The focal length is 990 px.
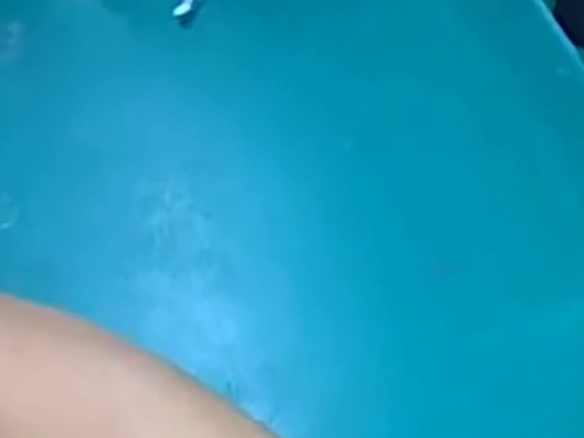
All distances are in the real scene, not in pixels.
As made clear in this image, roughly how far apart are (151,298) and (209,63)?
5.73 inches

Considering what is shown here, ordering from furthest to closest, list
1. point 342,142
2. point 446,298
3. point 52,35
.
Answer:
1. point 52,35
2. point 342,142
3. point 446,298

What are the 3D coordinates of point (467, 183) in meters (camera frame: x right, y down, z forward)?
(0.082, -0.016, 0.457)

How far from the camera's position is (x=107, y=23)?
1.754 feet

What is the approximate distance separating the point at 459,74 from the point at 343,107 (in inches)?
2.71

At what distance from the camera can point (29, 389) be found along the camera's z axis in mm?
297

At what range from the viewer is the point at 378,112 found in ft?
1.61

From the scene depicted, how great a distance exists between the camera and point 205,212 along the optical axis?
1.446 ft

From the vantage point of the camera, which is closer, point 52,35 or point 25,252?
point 25,252

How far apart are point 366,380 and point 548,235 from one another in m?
0.11

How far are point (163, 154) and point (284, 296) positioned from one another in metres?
0.10

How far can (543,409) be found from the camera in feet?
1.25

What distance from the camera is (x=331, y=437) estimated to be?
0.38 metres

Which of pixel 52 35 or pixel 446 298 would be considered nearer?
pixel 446 298

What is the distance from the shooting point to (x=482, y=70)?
511mm

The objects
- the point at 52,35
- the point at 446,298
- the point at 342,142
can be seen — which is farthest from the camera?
the point at 52,35

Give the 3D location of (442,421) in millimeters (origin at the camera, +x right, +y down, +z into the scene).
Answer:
(59, 80, 383)

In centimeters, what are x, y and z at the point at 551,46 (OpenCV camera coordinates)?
(13.5, -8.9, 50.6)

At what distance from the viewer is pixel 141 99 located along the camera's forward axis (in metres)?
0.49

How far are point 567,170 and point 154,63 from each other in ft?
0.70

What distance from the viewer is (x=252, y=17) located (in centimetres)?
53.0

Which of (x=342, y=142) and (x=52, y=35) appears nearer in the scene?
(x=342, y=142)

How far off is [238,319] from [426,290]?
0.08m
